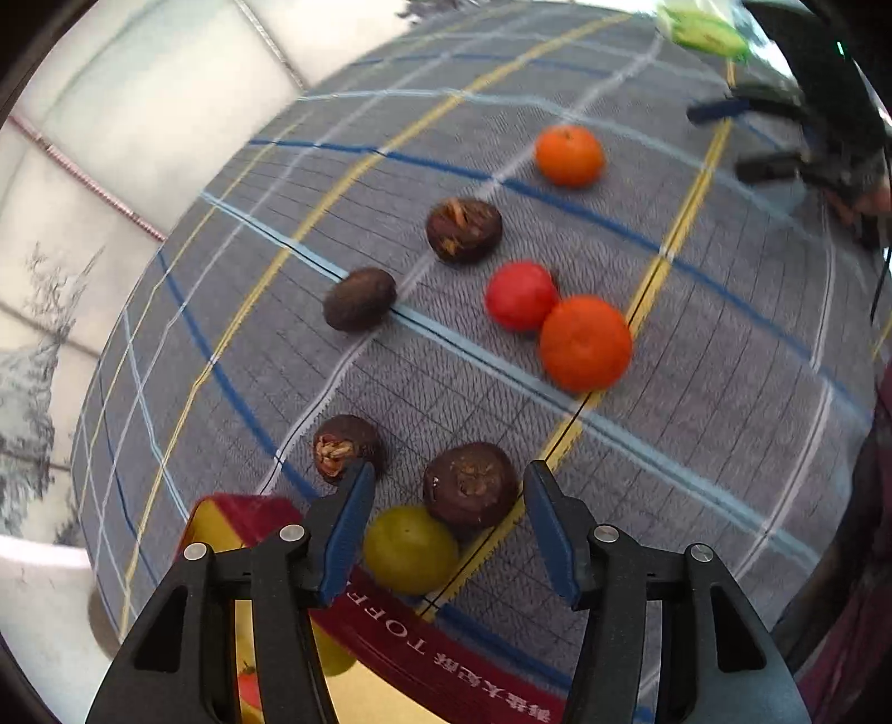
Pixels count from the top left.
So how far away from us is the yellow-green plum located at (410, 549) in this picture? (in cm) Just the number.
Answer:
11.0
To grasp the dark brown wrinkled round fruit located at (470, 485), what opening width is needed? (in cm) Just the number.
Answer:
3.6
